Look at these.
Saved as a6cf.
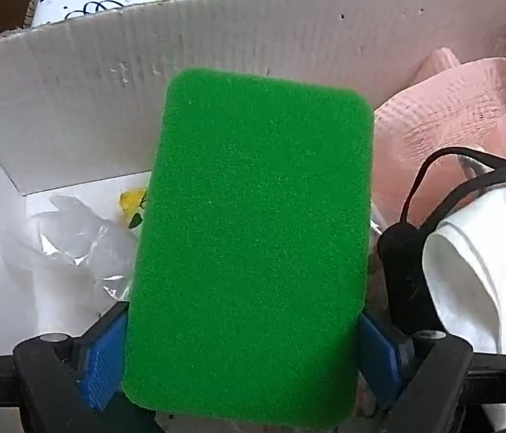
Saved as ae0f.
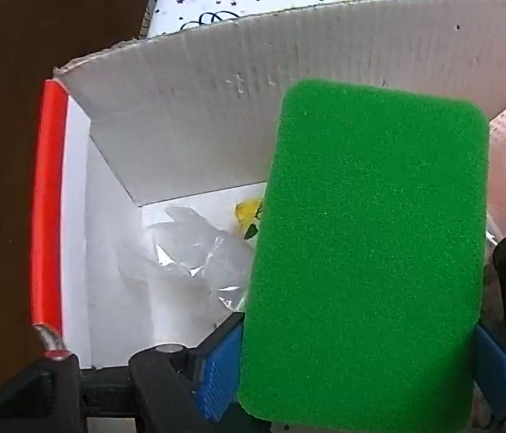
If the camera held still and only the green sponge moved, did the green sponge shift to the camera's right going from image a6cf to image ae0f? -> yes
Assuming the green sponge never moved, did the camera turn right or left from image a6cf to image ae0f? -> left
